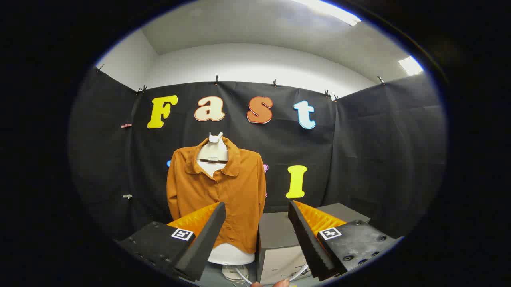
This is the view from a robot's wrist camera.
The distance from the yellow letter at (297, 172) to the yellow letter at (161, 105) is 127.1cm.
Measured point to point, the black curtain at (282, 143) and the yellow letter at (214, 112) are 58.2cm apart.
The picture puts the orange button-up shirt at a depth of 50.1cm.
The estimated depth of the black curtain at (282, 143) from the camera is 99.2cm.
